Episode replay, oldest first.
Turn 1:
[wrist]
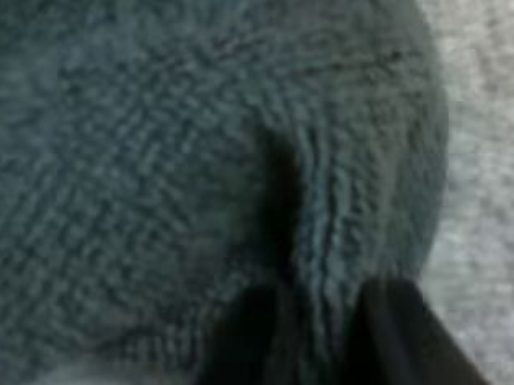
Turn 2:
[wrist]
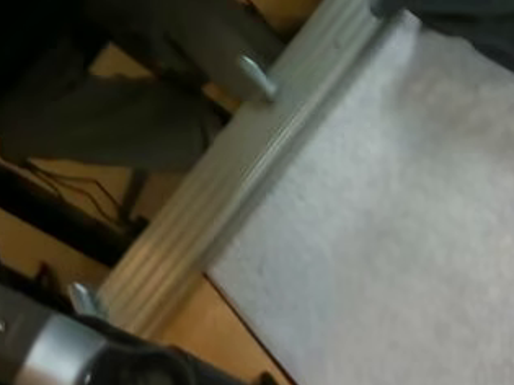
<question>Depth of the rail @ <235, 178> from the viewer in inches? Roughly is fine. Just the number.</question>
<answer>31</answer>
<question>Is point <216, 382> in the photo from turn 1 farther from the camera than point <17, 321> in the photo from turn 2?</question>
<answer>no</answer>
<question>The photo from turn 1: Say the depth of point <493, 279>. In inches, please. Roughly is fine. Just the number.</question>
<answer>5</answer>
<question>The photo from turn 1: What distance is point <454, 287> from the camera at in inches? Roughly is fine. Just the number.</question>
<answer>5</answer>
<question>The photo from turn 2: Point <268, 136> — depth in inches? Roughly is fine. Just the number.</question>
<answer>31</answer>
